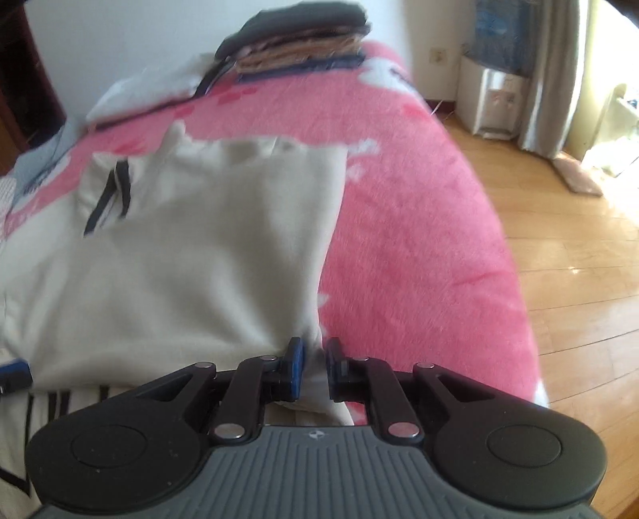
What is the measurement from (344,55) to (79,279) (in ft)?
1.701

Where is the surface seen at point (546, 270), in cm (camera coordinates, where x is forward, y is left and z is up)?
(72.5, -71.6, 0.9)

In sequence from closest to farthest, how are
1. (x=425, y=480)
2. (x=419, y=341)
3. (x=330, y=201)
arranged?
(x=425, y=480) < (x=419, y=341) < (x=330, y=201)

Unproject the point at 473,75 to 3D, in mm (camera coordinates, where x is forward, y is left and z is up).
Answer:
(981, -706, 893)

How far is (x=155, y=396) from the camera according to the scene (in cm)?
6.6

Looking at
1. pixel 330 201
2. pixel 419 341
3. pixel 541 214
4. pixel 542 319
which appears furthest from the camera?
pixel 541 214

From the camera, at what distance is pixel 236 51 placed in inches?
15.70

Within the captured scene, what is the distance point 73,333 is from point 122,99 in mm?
534

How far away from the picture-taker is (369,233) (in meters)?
0.204

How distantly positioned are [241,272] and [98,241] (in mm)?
169

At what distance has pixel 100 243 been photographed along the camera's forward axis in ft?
0.736

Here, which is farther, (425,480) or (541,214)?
(541,214)

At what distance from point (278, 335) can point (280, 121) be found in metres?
0.279

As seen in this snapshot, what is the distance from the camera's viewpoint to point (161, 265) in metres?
0.202

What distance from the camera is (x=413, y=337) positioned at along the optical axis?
0.159 m

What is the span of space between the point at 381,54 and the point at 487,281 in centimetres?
56.2

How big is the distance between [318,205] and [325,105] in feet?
0.720

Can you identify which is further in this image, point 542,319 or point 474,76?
point 474,76

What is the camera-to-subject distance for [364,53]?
0.422 m

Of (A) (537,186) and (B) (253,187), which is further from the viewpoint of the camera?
(A) (537,186)

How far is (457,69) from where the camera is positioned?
1.111 meters

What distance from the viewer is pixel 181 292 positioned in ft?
0.611

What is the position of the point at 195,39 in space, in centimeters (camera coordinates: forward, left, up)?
(100.8, 58.7, 112.3)
